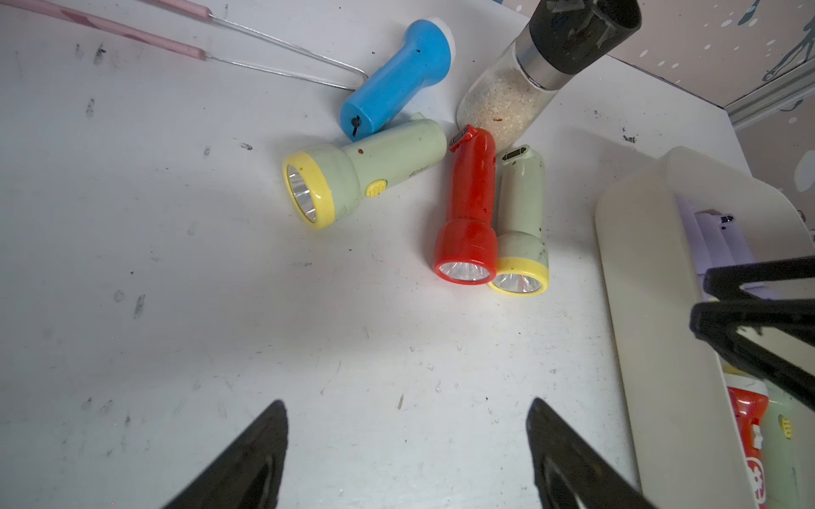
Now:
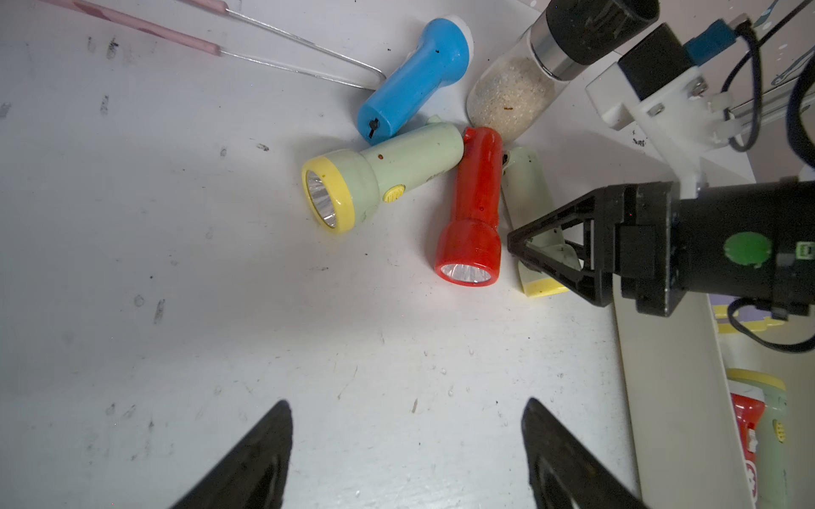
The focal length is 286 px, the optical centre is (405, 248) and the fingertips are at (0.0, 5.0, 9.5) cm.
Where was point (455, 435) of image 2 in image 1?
[443, 432]
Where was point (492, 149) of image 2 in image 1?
[485, 150]
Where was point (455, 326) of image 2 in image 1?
[443, 321]
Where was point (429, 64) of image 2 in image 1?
[410, 63]
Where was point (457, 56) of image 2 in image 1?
[439, 55]
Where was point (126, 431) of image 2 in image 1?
[102, 426]
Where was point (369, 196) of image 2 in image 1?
[349, 190]
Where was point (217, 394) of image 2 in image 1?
[196, 389]
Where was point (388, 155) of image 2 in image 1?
[368, 150]
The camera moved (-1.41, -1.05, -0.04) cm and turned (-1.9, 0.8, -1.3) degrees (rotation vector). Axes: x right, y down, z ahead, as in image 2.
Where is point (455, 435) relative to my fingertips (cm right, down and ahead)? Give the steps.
Same point in image 1: (443, 432)
Lens distortion: small
With the camera's turn undone = (443, 432) rotated by (1.9, -0.8, 1.3) degrees = (434, 419)
Shift in x = 434 − 455 = -21 px
Pixels from centre = 434 − 405 = 29 px
Depth = (focal length × move right − pixels from centre × move ahead) ÷ shift = (286 × (-1.41) − 29 × (-0.04)) ÷ (-21) = (-403.26 − (-1.16)) ÷ (-21) = -402.1 ÷ (-21) = 19.1 cm
Right of the camera ≈ 3.3 cm
Down from the camera ≈ 11.7 cm
Offset = (right, down, depth) − fingertips = (3.3, 11.7, 19.1) − (0.0, 5.0, 9.5) = (3.3, 6.7, 9.6) cm
If I closed now, would that point be between the fingertips? no
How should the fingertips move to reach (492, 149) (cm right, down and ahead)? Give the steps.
Same point in image 1: (485, 150)
Lens distortion: small
With the camera's turn undone = (485, 150) rotated by (1.9, -0.8, 1.3) degrees = (484, 142)
Shift in x = 484 − 492 = -8 px, too small to triangulate
Depth ≈ 22.9 cm
Right of the camera ≈ 6.9 cm
Down from the camera ≈ -7.5 cm
Offset = (right, down, depth) − fingertips = (6.9, -7.5, 22.9) − (0.0, 5.0, 9.5) = (6.9, -12.5, 13.4) cm
If I closed now, would that point be between the fingertips? no
